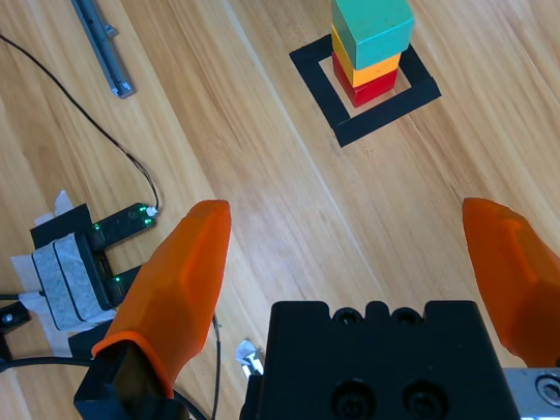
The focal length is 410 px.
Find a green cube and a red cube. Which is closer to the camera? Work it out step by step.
Green cube: pixel (371, 10), depth ≈ 25.0 cm
Red cube: pixel (383, 84), depth ≈ 34.5 cm
Compare the depths: 25.0 < 34.5
Closer: green cube
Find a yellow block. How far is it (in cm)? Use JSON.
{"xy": [357, 78], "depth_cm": 31.0}
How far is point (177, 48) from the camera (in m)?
0.380
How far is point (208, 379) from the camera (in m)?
0.341
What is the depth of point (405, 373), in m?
0.070
